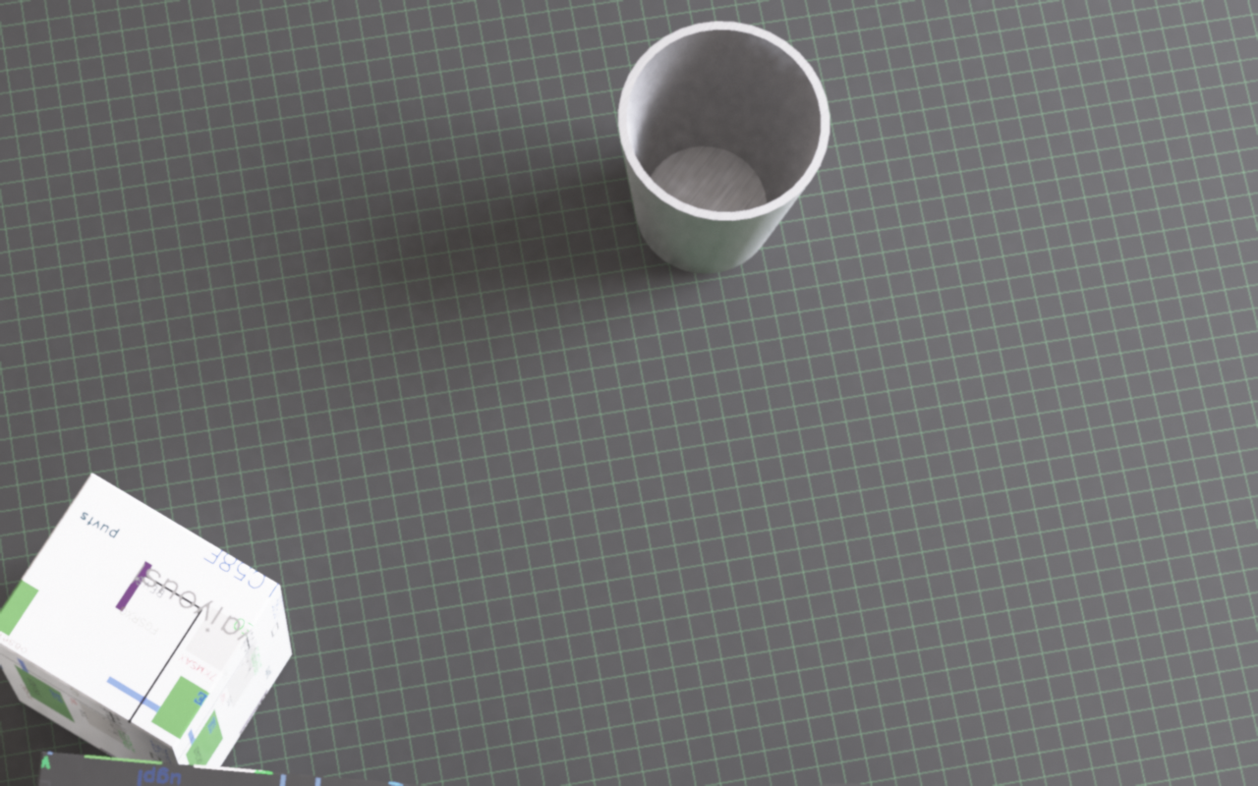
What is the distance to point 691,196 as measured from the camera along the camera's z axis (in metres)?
1.396

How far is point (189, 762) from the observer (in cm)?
125.8

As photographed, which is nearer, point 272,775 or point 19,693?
point 272,775

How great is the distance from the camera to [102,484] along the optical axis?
4.061 feet

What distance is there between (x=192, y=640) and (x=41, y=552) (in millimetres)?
60

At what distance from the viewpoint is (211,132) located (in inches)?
54.99

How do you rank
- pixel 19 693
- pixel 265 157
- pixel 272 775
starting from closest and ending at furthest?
pixel 272 775, pixel 19 693, pixel 265 157

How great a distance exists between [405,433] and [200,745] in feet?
0.542

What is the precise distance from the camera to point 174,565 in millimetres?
1231

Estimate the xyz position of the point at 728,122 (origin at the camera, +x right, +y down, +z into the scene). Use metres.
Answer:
(0.038, -0.104, 1.381)

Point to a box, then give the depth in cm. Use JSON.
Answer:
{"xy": [142, 634], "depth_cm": 122.4}

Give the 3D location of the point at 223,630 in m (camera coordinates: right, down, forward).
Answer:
(-0.139, 0.081, 1.226)

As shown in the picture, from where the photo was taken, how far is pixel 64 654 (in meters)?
1.220

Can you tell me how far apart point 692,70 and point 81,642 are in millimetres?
318

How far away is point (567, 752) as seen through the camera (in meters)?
1.336

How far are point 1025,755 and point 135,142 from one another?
41.6cm

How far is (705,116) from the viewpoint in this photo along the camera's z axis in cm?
137.9
